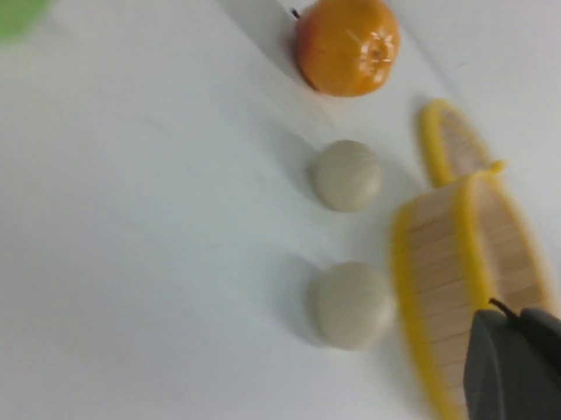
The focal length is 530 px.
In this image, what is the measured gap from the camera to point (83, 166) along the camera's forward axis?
0.217 m

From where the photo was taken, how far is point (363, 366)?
0.329m

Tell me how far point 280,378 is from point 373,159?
163 mm

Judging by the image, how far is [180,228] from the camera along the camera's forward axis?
0.243 meters

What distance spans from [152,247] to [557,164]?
2.566 feet

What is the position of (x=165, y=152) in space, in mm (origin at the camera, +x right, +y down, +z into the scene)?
(-55, -28, 258)

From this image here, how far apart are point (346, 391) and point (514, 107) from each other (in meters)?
0.622

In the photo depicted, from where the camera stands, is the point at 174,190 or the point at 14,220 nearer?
the point at 14,220

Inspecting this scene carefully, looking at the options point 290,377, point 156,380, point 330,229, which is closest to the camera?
point 156,380

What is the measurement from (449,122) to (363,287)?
1.310 ft

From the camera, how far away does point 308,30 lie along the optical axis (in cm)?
38.6

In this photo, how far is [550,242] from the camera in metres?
0.925

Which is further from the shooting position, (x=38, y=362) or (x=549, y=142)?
(x=549, y=142)

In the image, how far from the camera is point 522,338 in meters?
0.098

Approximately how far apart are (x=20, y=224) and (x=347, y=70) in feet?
0.885

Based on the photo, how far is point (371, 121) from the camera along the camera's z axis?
49.7 cm

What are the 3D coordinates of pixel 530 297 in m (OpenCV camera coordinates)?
(0.248, 0.087, 0.514)

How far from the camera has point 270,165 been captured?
326mm

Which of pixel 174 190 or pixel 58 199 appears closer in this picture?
pixel 58 199

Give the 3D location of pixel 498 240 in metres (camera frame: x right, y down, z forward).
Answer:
(0.219, 0.030, 0.522)

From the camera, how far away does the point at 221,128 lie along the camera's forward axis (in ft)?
0.991

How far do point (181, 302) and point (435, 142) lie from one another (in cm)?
41.7

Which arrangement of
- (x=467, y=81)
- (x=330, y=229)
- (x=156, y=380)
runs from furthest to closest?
(x=467, y=81) > (x=330, y=229) > (x=156, y=380)
